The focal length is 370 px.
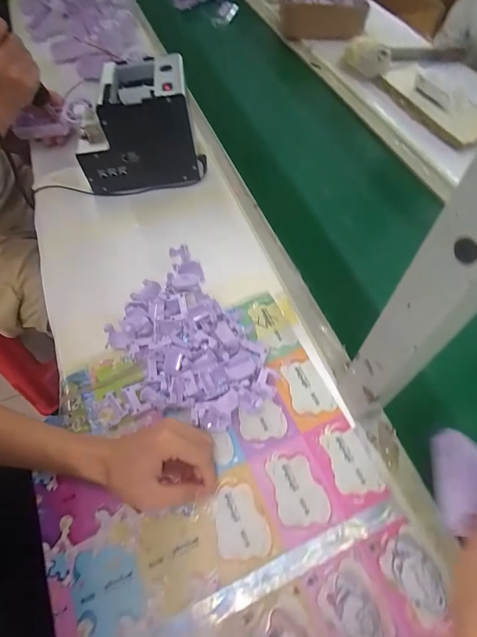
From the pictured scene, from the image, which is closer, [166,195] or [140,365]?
[140,365]

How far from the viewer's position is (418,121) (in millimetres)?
778

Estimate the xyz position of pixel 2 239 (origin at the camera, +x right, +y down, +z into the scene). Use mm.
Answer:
(-506, -170, 786)

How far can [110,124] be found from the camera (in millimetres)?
536

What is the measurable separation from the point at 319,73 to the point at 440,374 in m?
0.815

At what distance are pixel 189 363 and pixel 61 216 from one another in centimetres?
37.0

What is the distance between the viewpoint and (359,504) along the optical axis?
367 mm

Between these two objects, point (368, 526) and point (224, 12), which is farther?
point (224, 12)

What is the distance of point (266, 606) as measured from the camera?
12.97 inches

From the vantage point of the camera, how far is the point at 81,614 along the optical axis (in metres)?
0.332

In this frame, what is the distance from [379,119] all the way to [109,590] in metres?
0.948

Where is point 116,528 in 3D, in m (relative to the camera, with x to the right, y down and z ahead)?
(-0.122, 0.208, 0.365)

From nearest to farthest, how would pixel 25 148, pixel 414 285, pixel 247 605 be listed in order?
1. pixel 414 285
2. pixel 247 605
3. pixel 25 148

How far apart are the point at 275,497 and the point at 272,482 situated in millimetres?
15

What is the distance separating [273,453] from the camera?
396 mm

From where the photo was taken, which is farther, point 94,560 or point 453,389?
point 453,389

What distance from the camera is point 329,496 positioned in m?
0.373

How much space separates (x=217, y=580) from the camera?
1.117ft

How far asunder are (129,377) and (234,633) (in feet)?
0.889

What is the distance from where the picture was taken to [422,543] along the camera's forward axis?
0.349m

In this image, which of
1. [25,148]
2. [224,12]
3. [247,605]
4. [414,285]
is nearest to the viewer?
[414,285]

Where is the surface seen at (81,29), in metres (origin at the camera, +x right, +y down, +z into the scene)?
(-0.396, -0.727, 0.926)

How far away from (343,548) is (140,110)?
59.2 centimetres
